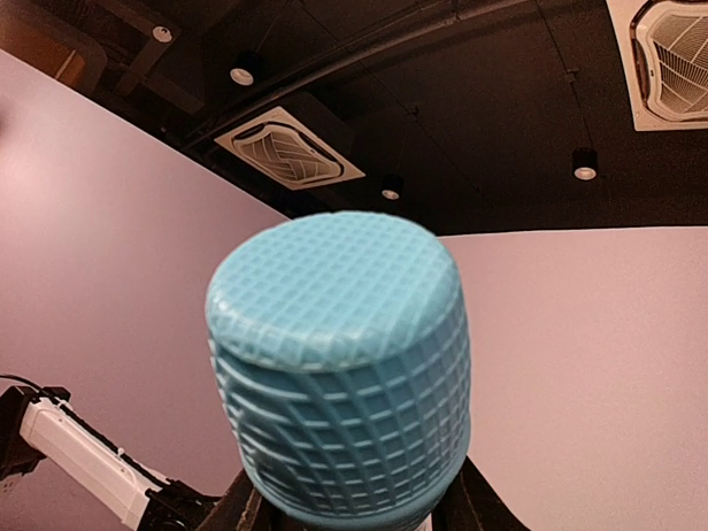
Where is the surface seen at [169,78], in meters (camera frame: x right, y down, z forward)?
(-1.468, -1.482, 2.636)

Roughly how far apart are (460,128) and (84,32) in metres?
3.063

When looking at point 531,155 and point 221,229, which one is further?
point 531,155

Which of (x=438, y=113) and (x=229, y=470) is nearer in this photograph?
(x=229, y=470)

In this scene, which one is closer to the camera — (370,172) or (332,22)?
(332,22)

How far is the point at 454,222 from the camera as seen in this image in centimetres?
407.6

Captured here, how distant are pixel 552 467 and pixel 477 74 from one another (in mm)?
2625

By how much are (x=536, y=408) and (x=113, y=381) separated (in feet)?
2.762

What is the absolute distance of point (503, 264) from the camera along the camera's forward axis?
791 mm

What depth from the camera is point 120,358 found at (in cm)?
70.6

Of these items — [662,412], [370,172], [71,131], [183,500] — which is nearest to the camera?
[183,500]

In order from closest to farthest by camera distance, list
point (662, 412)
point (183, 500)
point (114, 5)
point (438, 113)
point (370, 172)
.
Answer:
1. point (183, 500)
2. point (662, 412)
3. point (114, 5)
4. point (438, 113)
5. point (370, 172)

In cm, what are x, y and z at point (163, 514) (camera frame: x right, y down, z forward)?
(-17.9, 23.6, 28.9)

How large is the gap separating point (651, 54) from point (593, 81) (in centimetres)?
104.4

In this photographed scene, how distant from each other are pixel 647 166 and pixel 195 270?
11.363 feet

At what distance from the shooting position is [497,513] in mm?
58

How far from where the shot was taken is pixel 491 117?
111.81 inches

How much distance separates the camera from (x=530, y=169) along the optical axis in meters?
3.258

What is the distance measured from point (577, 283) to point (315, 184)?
114.66 inches

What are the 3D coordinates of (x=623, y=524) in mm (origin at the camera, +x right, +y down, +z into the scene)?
(450, 434, 446)

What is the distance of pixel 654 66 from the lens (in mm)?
1250

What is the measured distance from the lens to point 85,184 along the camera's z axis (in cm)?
64.9

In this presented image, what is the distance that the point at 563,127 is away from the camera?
2639 mm
